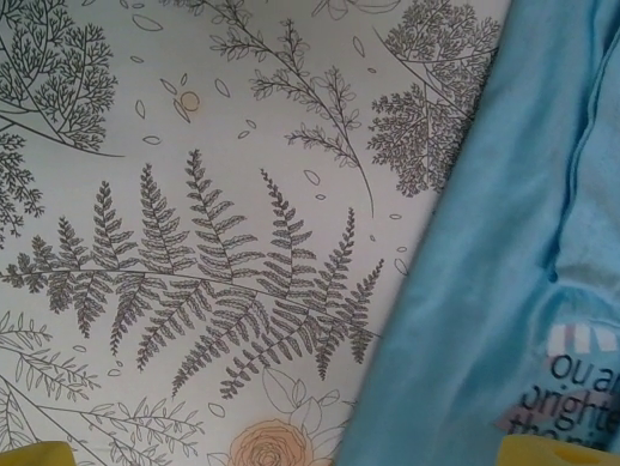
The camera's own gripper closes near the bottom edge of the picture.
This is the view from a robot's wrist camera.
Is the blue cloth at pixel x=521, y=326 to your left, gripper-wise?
no
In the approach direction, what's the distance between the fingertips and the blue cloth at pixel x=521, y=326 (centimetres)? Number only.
13.7
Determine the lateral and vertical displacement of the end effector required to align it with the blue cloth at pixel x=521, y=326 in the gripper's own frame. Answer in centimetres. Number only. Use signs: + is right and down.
12.3, 5.0
